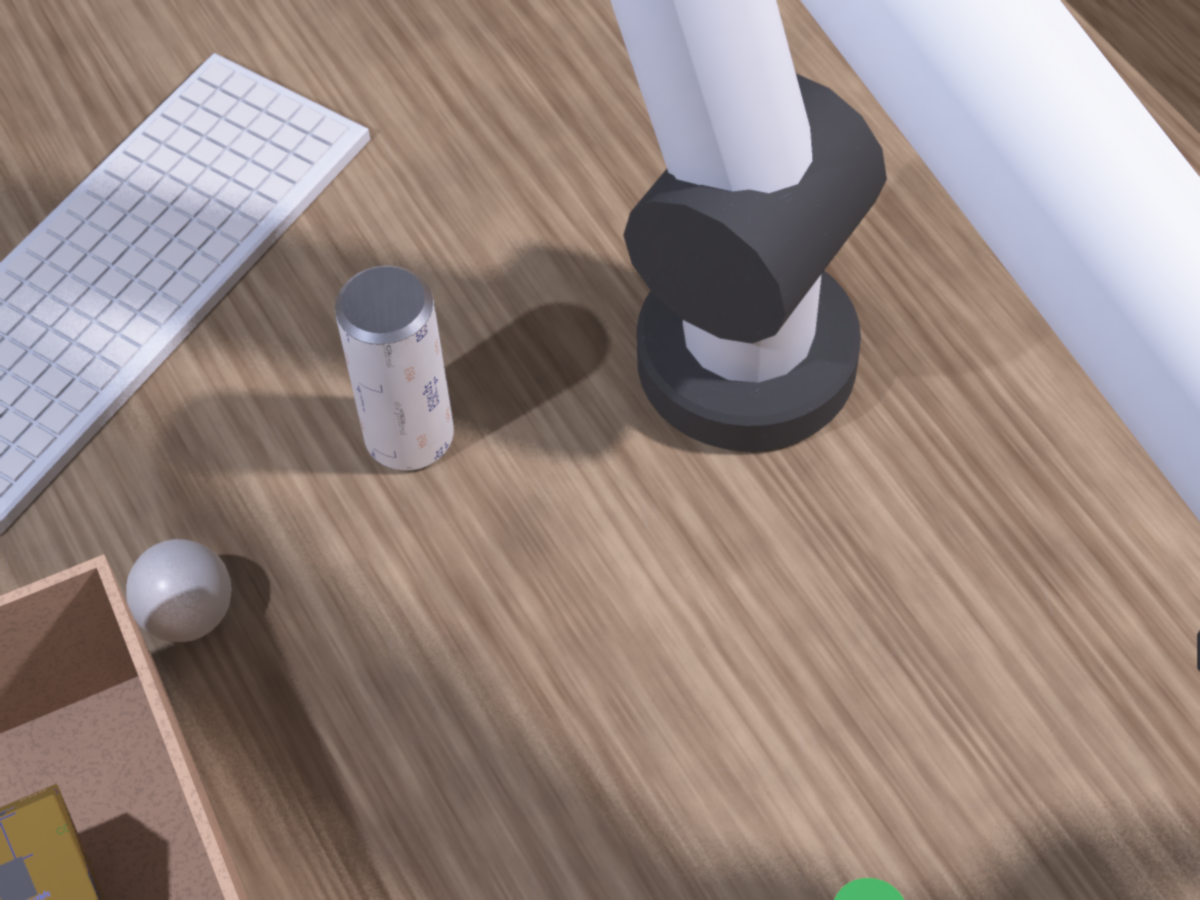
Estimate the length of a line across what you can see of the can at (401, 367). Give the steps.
Real size ≈ 5.2 cm
Edges: (350, 376), (442, 360)
Apparent size = √((442 - 350)² + (376 - 360)²) = 93 px
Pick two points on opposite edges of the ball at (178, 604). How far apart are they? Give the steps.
Real size ≈ 5.5 cm
Edges: (178, 539), (178, 641)
Apparent size = 641 - 539 = 102 px
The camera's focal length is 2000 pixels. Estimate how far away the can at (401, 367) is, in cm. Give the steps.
Distance = focal length × real size / apparent size = 2000 × 5.2 / 93 = 111.8 cm
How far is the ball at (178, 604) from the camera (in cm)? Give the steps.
Distance = focal length × real size / apparent size = 2000 × 5.5 / 102 = 107.8 cm
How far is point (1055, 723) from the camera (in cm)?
107.5
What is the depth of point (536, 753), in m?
1.073
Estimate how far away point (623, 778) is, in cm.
106.4
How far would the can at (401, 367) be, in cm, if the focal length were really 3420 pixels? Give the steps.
Distance = focal length × real size / apparent size = 3420 × 5.2 / 93 = 191.2 cm
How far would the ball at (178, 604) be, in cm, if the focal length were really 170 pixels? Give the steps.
Distance = focal length × real size / apparent size = 170 × 5.5 / 102 = 9.2 cm
